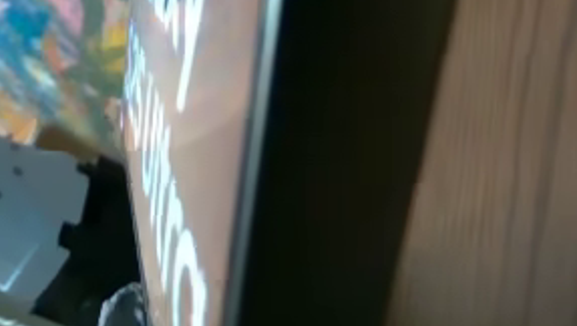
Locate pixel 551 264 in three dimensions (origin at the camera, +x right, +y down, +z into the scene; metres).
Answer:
(0.114, 0.044, 0.323)

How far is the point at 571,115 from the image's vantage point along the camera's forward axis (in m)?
0.351

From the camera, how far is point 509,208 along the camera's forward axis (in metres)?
0.354

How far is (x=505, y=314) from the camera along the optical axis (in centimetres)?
32.8

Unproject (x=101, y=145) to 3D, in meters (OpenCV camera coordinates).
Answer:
(-0.471, -0.040, 1.604)

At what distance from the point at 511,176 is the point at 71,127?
136.3 centimetres

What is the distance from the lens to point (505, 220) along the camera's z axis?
0.353m

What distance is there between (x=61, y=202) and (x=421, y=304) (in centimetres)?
19.5

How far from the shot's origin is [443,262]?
14.61 inches

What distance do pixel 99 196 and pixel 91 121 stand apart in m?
1.230

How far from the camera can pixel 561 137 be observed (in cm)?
34.9

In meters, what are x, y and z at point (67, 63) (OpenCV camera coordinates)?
(-0.465, -0.207, 1.312)

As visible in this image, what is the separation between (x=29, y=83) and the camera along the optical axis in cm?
141.8

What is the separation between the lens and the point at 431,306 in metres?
0.363

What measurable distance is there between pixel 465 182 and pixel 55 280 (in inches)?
8.90

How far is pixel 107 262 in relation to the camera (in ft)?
1.060

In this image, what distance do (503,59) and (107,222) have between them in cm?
24.7
